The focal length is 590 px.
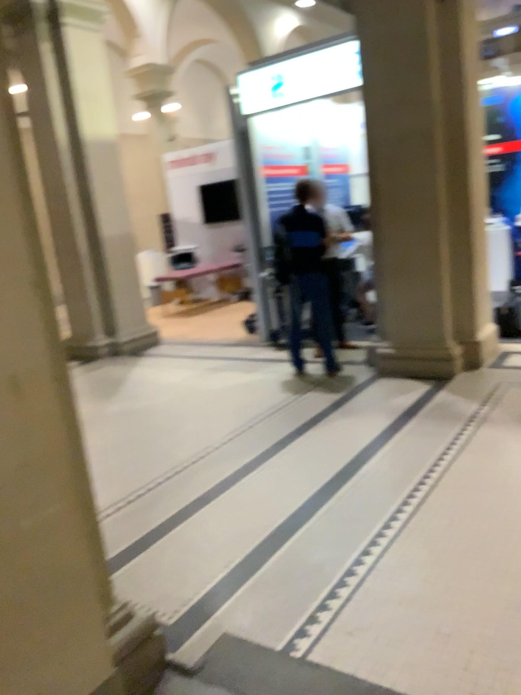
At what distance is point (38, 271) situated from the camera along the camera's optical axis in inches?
60.6

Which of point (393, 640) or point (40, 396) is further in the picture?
point (393, 640)

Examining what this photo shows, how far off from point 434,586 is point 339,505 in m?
0.78

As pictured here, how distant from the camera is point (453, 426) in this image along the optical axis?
3.84 m

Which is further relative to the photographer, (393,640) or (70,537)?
(393,640)

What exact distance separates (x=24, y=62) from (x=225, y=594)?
2026mm

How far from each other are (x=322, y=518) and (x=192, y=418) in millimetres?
1957

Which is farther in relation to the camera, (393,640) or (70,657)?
(393,640)

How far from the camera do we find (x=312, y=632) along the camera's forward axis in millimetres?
2105

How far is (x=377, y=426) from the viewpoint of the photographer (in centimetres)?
400

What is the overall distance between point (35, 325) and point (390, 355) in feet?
12.5

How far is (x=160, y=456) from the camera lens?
3916mm

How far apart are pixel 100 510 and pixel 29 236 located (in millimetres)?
2106

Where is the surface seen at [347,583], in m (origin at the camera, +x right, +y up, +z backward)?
(0.35, -0.98, -2.35)

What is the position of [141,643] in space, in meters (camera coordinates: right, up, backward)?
(-0.39, -1.01, -1.95)

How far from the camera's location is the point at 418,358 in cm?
479

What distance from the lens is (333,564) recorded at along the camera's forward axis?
2494 mm

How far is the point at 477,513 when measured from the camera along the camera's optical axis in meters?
2.76

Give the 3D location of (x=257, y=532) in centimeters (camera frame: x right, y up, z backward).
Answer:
(-1, -93, -283)

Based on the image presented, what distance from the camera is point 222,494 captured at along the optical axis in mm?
3260

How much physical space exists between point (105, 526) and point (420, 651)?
1713 millimetres
